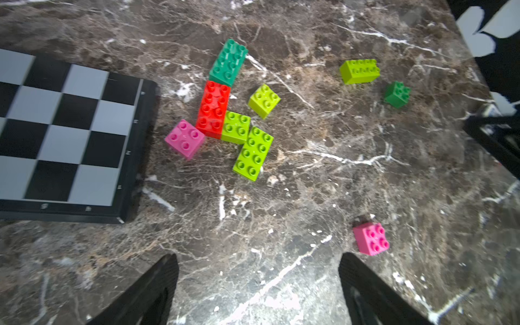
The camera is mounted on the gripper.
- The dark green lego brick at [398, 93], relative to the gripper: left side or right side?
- Right, I think.
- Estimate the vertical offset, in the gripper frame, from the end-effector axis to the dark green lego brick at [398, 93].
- Shift 38 mm up.
